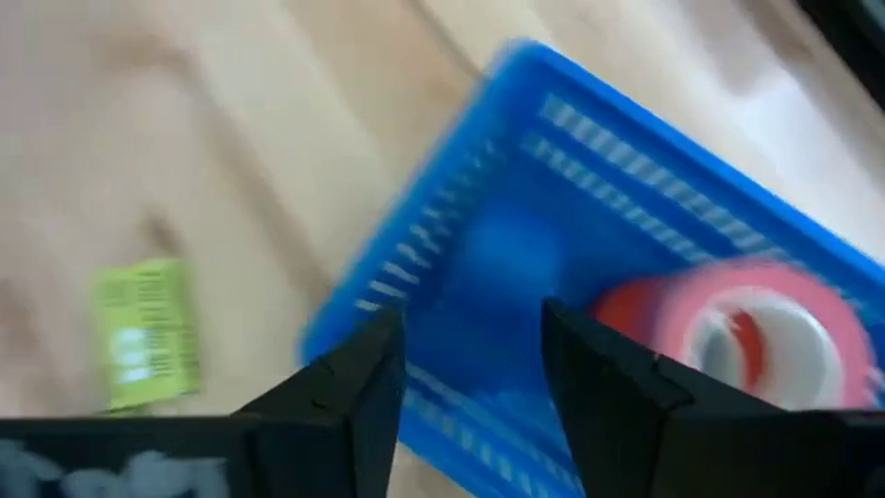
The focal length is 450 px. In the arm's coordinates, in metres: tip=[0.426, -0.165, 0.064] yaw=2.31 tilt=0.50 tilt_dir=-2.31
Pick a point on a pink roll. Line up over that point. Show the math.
Pink roll: pixel (754, 325)
Spot straight below the gripper: (476, 319)
Error right in the picture ≈ 0.088 m
Error up in the picture ≈ 0.000 m
Picture right, in the arm's axes = (cos(yaw), sin(yaw)) = (cos(2.31), sin(2.31)) = (-0.674, 0.739)
Picture up, in the arm's axes = (-sin(yaw), cos(yaw)) = (-0.739, -0.674)
Move = error right · picture right + error up · picture up = 0.088 · (-0.674, 0.739) + 0.000 · (-0.739, -0.674) = (-0.059, 0.065) m
New position = tip + move = (0.426, -0.165) + (-0.059, 0.065) = (0.367, -0.100) m
Distance to move = √((-0.059)² + 0.065²) = 0.088 m
Lined up to begin with (within 0.02 m)? 0.088 ≥ 0.02, so no
